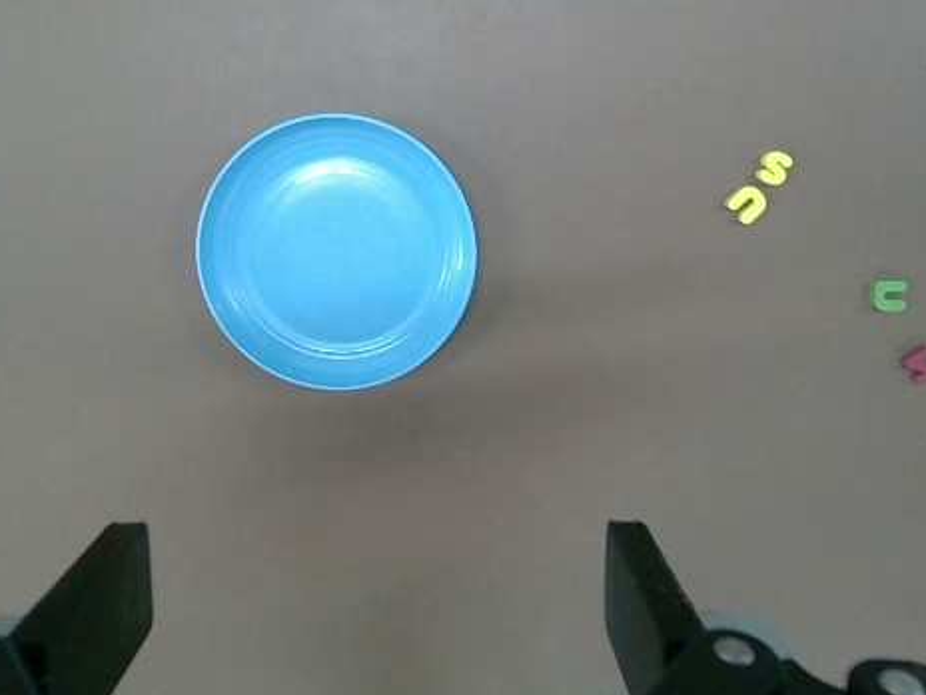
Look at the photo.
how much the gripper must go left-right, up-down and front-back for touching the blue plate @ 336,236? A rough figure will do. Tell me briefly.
Roughly 58 mm to the left, 34 mm up and 401 mm forward.
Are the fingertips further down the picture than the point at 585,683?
No.
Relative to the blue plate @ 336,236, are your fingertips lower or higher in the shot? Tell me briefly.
The fingertips are lower in the shot.
